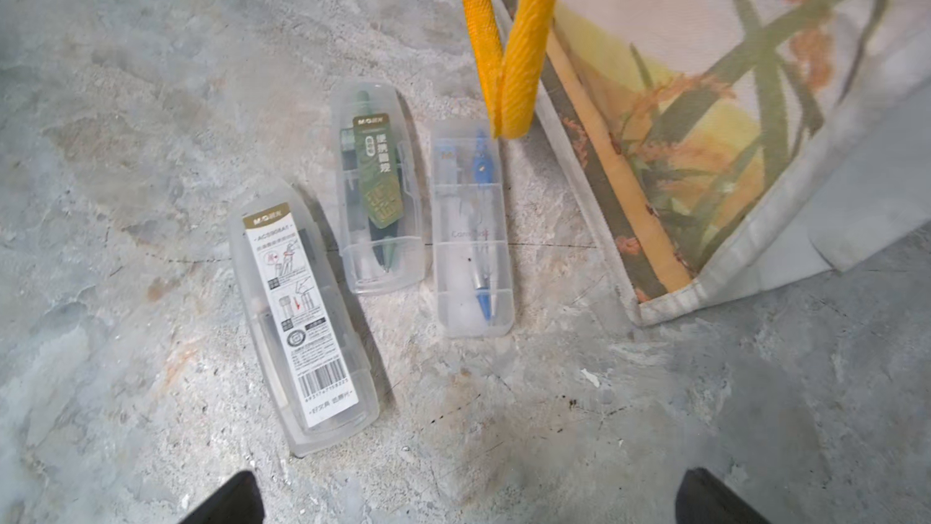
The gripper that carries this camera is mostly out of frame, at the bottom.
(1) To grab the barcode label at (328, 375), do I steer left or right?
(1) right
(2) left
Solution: 2
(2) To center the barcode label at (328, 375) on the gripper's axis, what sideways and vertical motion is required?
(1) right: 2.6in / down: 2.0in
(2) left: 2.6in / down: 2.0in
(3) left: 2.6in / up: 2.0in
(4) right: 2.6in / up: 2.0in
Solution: 2
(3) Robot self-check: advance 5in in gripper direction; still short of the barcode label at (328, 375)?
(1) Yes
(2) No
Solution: 2
